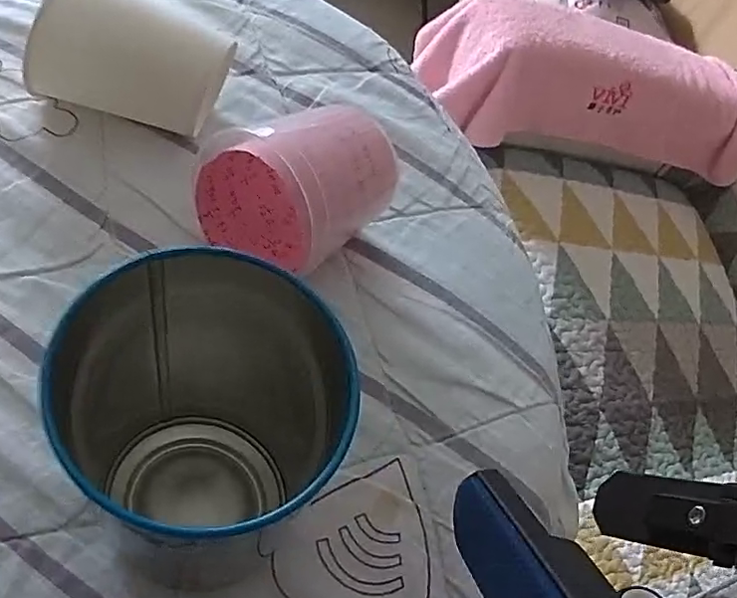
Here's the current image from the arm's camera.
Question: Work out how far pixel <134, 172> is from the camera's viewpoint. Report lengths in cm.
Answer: It's about 26.9 cm away.

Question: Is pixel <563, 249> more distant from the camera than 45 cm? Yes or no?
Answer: yes

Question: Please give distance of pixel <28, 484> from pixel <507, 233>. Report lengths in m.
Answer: Somewhere around 0.261 m.

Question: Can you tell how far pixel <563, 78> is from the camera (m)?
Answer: The depth is 0.792 m.

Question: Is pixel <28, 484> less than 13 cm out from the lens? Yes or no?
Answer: no

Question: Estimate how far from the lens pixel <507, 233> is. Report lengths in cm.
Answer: Around 32.8 cm.

